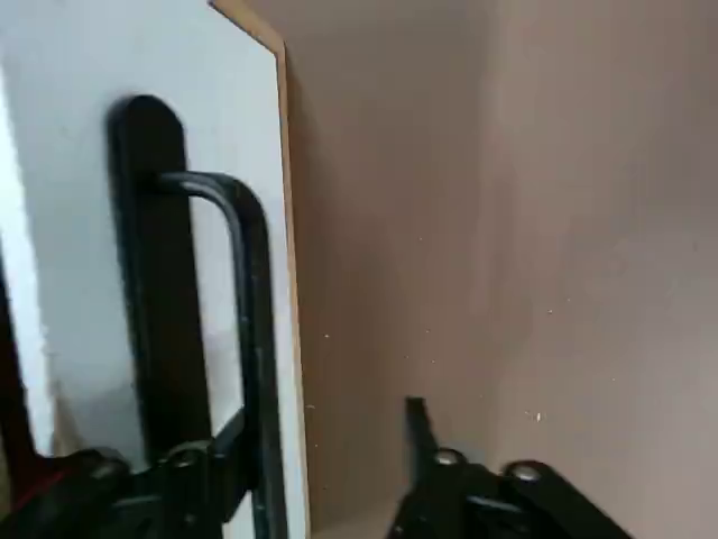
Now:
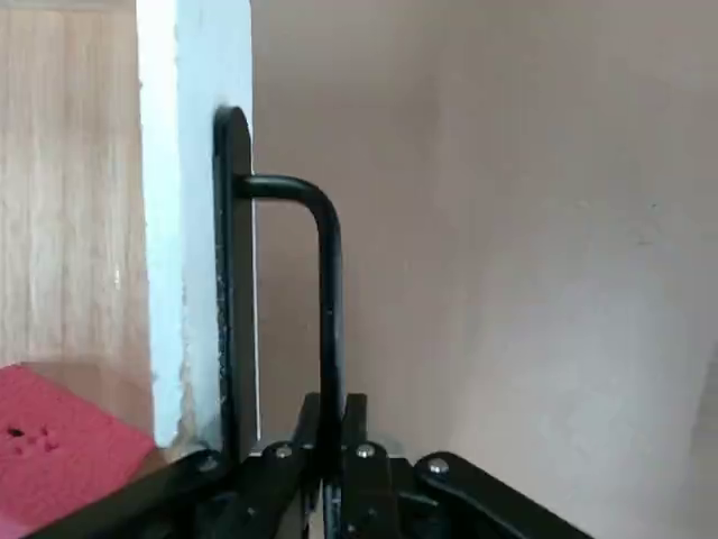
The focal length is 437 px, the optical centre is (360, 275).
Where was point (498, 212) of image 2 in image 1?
out of view
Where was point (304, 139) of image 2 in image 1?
[581, 79]
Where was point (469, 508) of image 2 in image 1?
on the gripper
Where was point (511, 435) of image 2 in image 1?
out of view
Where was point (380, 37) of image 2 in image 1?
out of view
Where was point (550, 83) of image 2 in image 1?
out of view
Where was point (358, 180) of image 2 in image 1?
[652, 127]
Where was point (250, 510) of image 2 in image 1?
on the gripper
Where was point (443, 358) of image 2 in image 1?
out of view
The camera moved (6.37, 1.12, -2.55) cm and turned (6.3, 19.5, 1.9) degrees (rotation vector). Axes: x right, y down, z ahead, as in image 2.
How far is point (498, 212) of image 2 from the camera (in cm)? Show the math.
Match in image 1: out of view, so can't triangulate
Estimated depth ~ 29.6 cm
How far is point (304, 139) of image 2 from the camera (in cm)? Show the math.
Match in image 1: (581, 79)
Lens distortion: small
Without the rotation = (581, 79) rotated by (-6.3, -19.5, -1.9) degrees = (406, 146)
Shift in x = 406 - 304 = 102 px
Pixels from centre = 406 - 360 = 46 px
Depth = (focal length * move right - pixels from centre * move ahead) / shift = (437 * 6.37 - 46 * (-2.55)) / 102 = (2783.69 - (-117.3)) / 102 = 2900.99 / 102 = 28.4 cm
